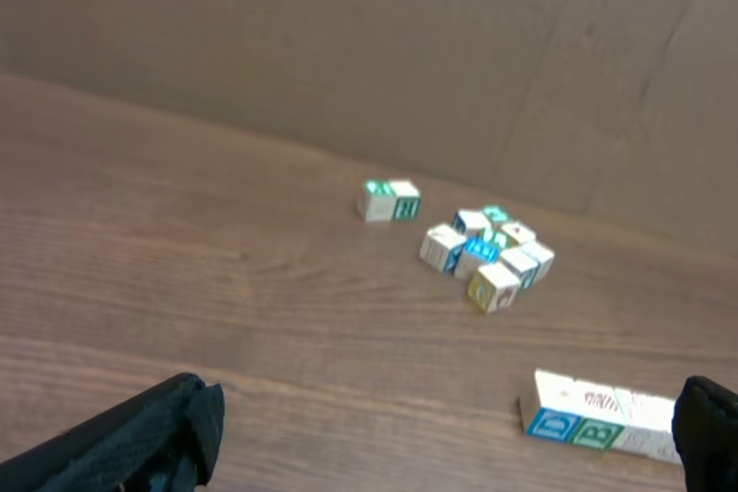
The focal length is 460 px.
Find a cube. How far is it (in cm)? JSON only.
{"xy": [492, 289], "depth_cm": 39.4}
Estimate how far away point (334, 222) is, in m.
0.46
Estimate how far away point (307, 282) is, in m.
0.37
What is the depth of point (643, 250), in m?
0.62
